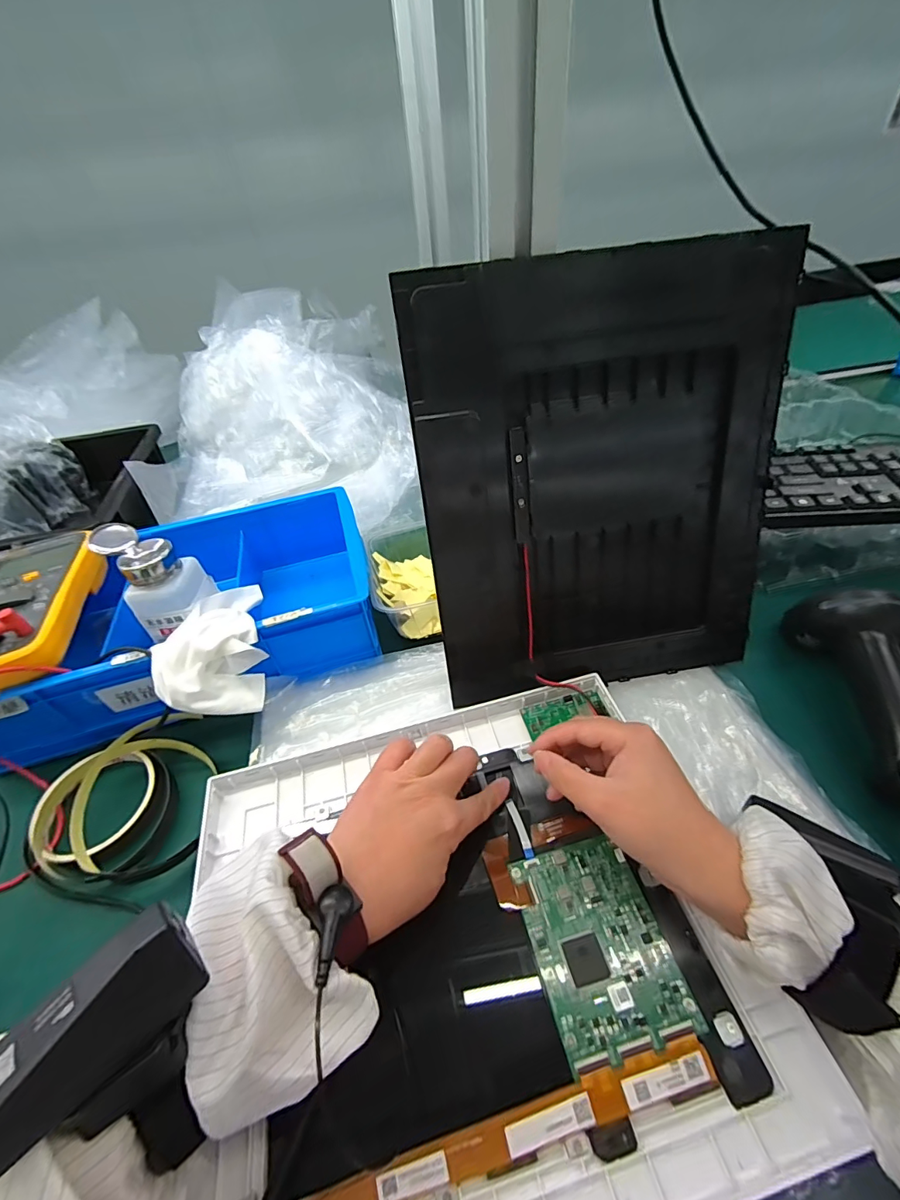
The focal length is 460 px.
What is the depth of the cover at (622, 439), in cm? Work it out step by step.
Endpoints: (607, 248), (607, 681)
Actual size ≈ 29.5 cm
Size in the image = 681 − 248 = 433 px
Depth = focal length × actual size / size in the image = 460 × 29.5 / 433 = 31.3 cm
